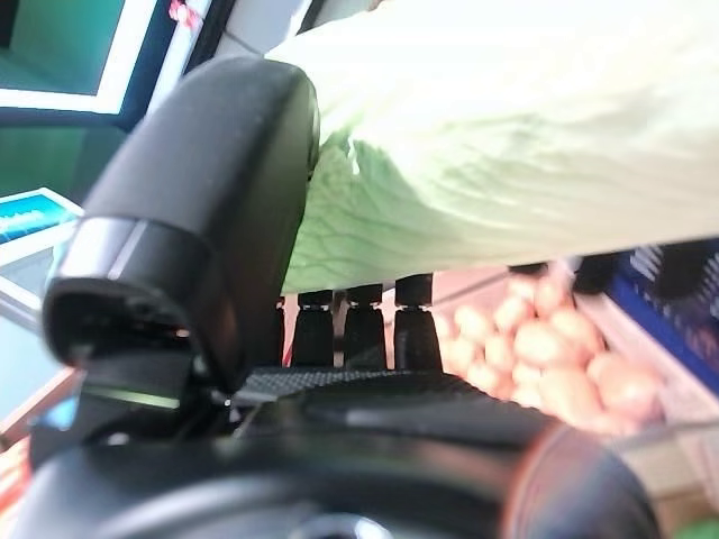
Q1. Report the depth value at the point at (653,203). Reply in plain English.
A1. Around 84 mm.

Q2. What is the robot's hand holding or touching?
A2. It is holding a pale green leafy vegetable that looks like a napa cabbage.

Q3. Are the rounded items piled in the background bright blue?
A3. No, the rounded items in the pile are a pinkish-tan colour.

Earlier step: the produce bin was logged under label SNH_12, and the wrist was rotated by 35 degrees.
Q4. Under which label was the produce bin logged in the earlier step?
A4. The produce bin was logged under label SNH_12.

Q5. I'd like to know which is nearer the camera: the point at (413,158) or the point at (156,255). Reply in plain English.
A5. Should be the point at (156,255).

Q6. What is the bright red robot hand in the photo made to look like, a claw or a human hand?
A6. The robot hand is black rather than bright red, and it has a thumb and fingers like a human hand.

